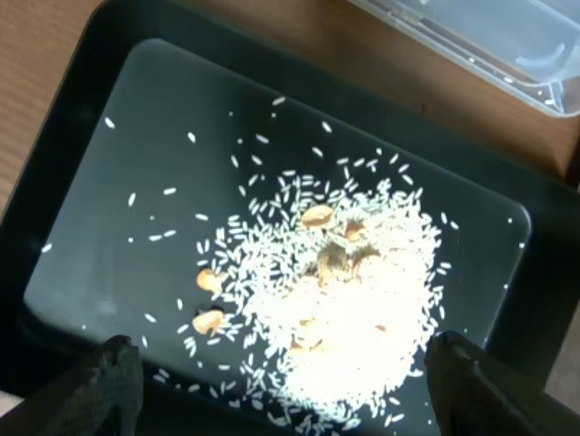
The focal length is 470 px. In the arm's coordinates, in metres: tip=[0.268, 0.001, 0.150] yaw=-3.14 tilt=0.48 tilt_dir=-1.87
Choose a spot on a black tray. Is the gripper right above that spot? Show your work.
Black tray: at (175, 76)
Going straight down, the gripper lands at: (232, 255)
Gap right in the picture ≈ -0.031 m
Gap up in the picture ≈ 0.093 m
Picture right, in the arm's axes = (cos(yaw), sin(yaw)) = (cos(-3.14), sin(-3.14)) = (-1.000, -0.002)
Picture up, in the arm's axes = (-sin(yaw), cos(yaw)) = (0.002, -1.000)
Move = gap right * picture right + gap up * picture up = -0.031 * (-1.000, -0.002) + 0.093 * (0.002, -1.000) = (0.031, -0.093) m
New position = tip + move = (0.268, 0.001) + (0.031, -0.093) = (0.299, -0.092) m
Length of the move = sqrt(0.031^2 + (-0.093)^2) = 0.098 m
Lined up (within 0.02 m)? 0.098 >= 0.02, so no
